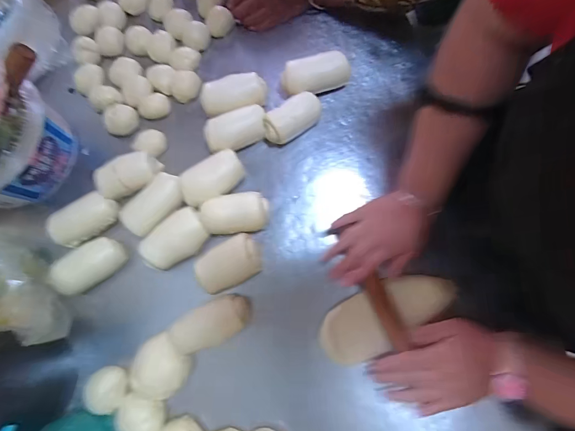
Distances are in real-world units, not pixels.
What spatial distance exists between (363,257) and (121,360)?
0.398m

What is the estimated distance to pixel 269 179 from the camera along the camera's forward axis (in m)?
0.470

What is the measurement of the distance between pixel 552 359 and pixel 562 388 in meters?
0.026

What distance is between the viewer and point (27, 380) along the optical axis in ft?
1.325

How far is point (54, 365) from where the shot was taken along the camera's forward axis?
42.6 centimetres

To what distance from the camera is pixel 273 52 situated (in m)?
0.531

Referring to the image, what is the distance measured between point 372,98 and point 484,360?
15.40 inches

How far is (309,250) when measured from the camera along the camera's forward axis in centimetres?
45.0

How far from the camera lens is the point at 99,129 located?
1.877 feet

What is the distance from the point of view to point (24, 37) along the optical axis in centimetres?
47.9

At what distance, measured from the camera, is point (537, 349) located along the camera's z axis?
12.81 inches

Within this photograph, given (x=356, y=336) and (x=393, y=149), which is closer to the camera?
(x=356, y=336)

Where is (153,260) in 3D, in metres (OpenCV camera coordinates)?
(-0.184, 0.062, 0.421)

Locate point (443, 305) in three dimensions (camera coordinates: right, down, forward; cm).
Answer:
(20.0, 11.6, 39.6)

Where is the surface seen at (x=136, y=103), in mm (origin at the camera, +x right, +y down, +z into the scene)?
(-251, -186, 511)

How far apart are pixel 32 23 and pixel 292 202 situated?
19.68 inches

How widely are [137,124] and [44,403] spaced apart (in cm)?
41.7

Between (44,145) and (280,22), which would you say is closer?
(44,145)

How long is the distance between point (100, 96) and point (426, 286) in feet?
1.916

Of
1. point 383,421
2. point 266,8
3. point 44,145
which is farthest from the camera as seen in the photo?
point 266,8

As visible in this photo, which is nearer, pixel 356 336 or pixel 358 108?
pixel 356 336

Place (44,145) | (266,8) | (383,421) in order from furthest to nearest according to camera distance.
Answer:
(266,8)
(44,145)
(383,421)

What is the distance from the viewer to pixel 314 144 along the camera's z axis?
1.583 ft
